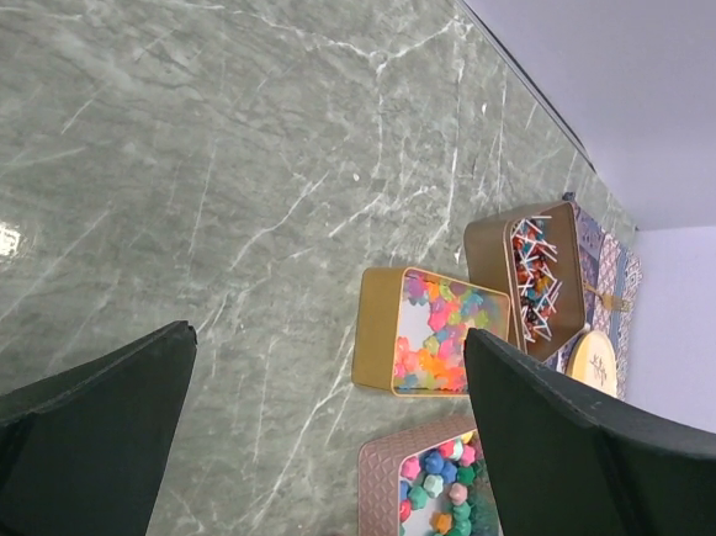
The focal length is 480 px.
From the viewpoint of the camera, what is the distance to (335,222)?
43.8 cm

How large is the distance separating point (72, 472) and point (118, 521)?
0.081 feet

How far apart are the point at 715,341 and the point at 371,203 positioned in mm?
815

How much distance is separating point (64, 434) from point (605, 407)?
0.096 metres

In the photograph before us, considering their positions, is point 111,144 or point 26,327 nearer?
point 26,327

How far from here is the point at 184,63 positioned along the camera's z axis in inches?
13.42

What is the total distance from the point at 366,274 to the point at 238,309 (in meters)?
0.137

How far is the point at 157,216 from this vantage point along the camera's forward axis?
32.5cm

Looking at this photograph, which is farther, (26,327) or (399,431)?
(399,431)

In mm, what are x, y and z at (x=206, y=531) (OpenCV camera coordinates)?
(-111, 193, 343)

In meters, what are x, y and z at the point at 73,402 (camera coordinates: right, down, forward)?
(-0.051, 0.024, 0.083)

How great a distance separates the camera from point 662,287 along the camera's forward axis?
99.9cm

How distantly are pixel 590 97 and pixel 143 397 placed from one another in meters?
0.787

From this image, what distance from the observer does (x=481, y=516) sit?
552 mm

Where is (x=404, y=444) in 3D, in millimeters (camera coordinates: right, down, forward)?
(44, 167, 453)

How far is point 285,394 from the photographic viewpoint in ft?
1.293

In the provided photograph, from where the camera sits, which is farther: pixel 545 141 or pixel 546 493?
pixel 545 141

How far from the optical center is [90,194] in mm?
296

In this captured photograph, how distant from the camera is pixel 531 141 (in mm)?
702

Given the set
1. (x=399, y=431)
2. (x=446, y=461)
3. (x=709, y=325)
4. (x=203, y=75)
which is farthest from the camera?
(x=709, y=325)

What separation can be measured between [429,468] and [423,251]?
22.9 centimetres

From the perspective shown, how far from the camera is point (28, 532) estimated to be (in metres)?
0.073

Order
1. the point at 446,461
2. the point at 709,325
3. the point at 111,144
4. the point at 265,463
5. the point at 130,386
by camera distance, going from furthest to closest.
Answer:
the point at 709,325 → the point at 446,461 → the point at 265,463 → the point at 111,144 → the point at 130,386
